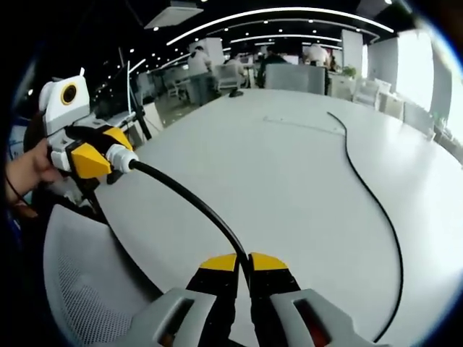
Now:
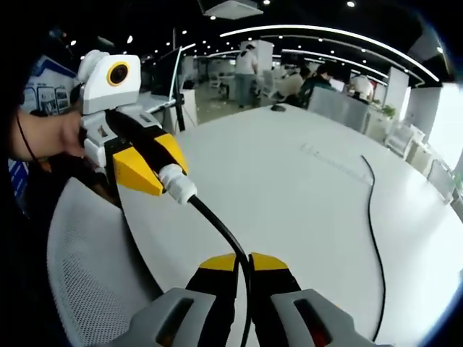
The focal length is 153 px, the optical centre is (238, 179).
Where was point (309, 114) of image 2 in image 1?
[267, 91]
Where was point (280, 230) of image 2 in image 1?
[260, 196]
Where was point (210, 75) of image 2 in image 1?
[167, 85]
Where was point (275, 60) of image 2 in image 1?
[226, 53]
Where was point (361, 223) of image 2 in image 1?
[344, 169]
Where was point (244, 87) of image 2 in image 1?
[201, 87]
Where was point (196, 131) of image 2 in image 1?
[161, 135]
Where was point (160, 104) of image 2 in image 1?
[122, 119]
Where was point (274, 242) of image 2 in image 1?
[257, 209]
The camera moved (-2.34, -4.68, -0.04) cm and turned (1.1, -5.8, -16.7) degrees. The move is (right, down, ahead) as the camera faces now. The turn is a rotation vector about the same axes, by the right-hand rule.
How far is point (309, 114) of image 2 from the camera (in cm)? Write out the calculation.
In image 1: (267, 91)
Lens distortion: too large to triangulate
Depth by eye ≈ 89.6 cm
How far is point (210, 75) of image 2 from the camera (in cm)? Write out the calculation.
In image 1: (167, 85)
Lens distortion: too large to triangulate
Depth by eye ≈ 410.5 cm
